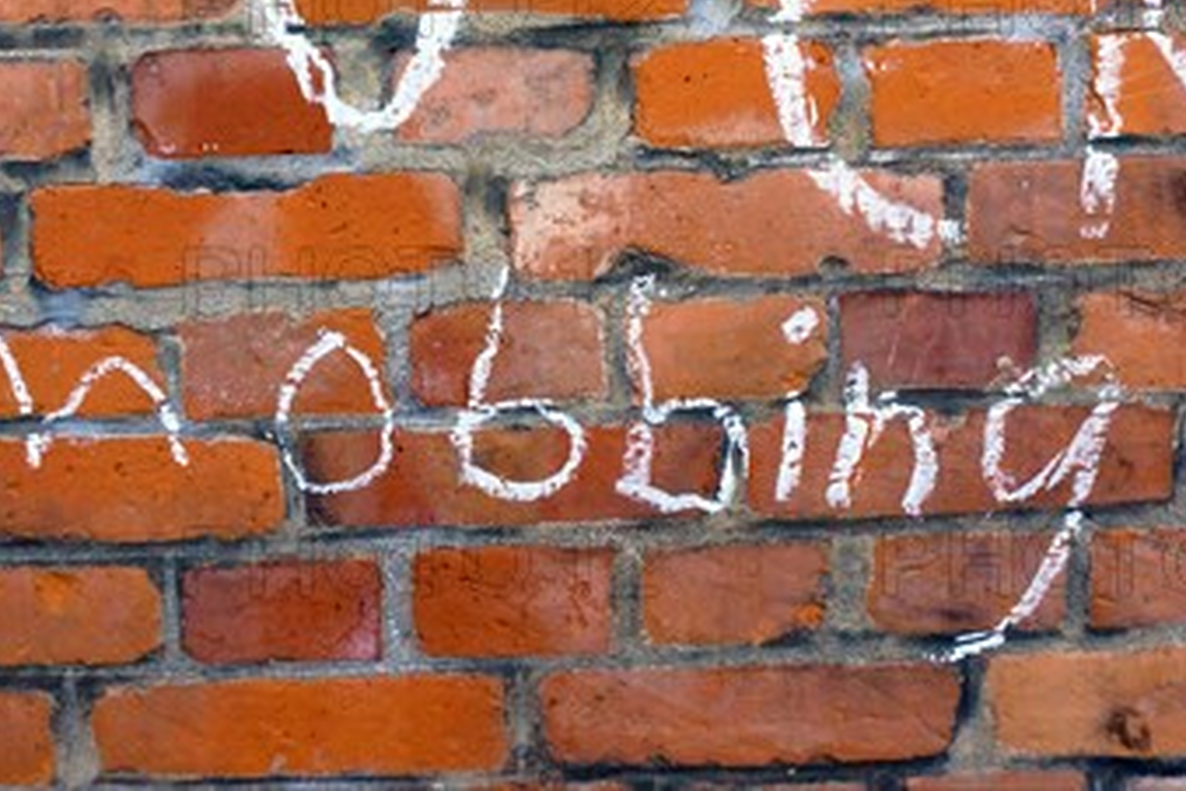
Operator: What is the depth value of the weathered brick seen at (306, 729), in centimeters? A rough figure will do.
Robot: About 138 cm from the camera.
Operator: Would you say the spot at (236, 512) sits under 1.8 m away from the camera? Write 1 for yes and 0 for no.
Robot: 1
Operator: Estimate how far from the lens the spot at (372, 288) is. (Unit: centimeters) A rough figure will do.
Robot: 135 cm, roughly.
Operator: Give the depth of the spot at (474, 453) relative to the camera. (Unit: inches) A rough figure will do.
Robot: The spot at (474, 453) sits about 54 in away.
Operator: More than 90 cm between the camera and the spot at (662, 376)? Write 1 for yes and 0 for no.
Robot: 1
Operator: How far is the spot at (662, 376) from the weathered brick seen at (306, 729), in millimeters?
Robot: Roughly 296 mm in a straight line.
